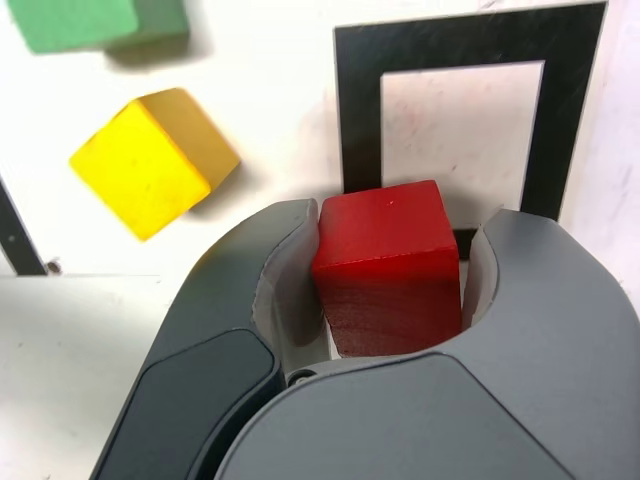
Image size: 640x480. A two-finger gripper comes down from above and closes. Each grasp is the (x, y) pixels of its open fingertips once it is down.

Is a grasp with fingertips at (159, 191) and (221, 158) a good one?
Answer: No

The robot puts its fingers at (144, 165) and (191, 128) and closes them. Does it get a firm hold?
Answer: No

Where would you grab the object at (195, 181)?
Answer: [[116, 90], [218, 213]]

